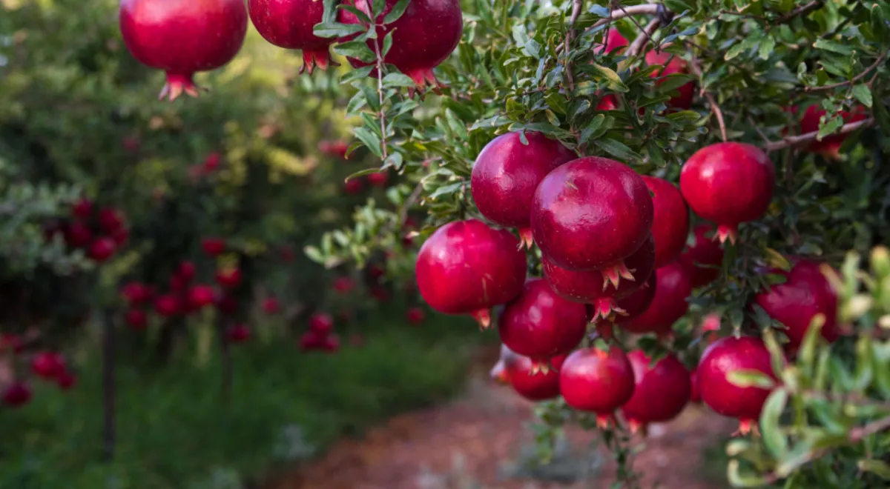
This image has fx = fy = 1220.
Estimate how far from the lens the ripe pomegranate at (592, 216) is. About 0.858 meters.
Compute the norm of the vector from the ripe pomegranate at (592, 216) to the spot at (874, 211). About 0.567 meters.
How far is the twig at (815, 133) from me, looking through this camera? About 1.037 meters.
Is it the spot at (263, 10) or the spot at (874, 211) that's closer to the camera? The spot at (263, 10).
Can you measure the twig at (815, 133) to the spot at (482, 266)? About 0.311 meters.
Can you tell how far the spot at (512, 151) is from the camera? About 0.909 meters.
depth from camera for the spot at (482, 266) About 0.985 meters.
